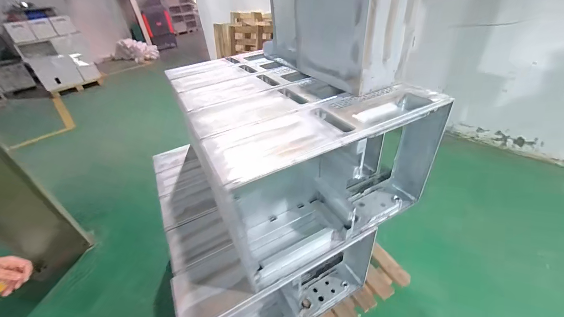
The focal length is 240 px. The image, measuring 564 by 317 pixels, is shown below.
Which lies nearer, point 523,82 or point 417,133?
point 417,133

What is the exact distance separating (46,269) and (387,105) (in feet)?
6.473

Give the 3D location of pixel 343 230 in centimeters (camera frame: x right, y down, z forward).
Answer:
(22.3, 26.1, 86.9)

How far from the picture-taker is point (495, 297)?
1.303 meters

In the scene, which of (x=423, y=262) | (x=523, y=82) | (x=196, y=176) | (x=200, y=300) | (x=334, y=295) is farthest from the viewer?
(x=523, y=82)

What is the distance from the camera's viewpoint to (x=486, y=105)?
2008 mm

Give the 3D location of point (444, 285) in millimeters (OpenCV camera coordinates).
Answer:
(955, 752, 1415)

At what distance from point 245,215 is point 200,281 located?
0.264 meters

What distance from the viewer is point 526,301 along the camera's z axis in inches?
48.76

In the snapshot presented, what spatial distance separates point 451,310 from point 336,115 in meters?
1.424

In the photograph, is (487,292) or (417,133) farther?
(487,292)

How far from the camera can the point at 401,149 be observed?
0.982 meters

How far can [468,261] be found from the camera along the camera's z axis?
4.704 ft

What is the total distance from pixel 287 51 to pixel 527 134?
6.689 feet

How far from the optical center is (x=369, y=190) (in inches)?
40.04

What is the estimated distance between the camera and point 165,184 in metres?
1.246

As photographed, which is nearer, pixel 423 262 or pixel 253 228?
pixel 253 228

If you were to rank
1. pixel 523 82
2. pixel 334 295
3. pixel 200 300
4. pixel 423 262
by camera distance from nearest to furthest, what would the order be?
pixel 200 300 → pixel 334 295 → pixel 423 262 → pixel 523 82

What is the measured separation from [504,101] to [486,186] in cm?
89.1

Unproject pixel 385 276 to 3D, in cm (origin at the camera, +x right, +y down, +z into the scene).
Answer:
(51.9, 59.5, 120.8)

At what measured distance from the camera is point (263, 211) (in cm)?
88.4

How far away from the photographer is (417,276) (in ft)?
4.805

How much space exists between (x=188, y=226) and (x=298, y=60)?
33.00 inches
